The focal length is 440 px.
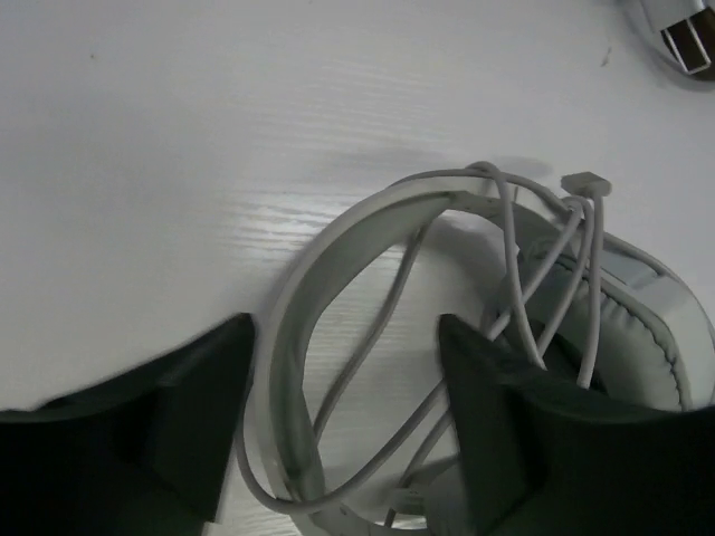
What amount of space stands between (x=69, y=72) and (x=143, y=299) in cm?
10.2

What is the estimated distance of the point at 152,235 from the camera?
18.9cm

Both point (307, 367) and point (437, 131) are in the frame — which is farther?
point (437, 131)

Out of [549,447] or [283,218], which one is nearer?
[549,447]

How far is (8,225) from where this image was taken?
172 millimetres

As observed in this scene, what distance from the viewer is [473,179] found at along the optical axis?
0.177 m

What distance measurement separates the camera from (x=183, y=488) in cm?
9.1

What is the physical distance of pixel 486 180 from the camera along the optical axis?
17.8 centimetres

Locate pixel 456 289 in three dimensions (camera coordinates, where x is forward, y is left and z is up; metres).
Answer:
(0.236, -0.052, -0.008)

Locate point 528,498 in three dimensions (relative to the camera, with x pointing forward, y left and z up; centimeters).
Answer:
(6.9, -2.7, -3.6)

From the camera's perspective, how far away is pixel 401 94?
23.7cm

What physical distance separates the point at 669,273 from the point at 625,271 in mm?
18

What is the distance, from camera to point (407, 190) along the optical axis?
0.173m

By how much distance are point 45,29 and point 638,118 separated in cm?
34.4

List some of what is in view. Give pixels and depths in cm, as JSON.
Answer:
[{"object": "grey headband", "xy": [358, 218], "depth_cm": 16.8}]

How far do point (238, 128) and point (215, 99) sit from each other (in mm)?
17

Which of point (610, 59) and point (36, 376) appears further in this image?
point (610, 59)

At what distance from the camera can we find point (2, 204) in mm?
172
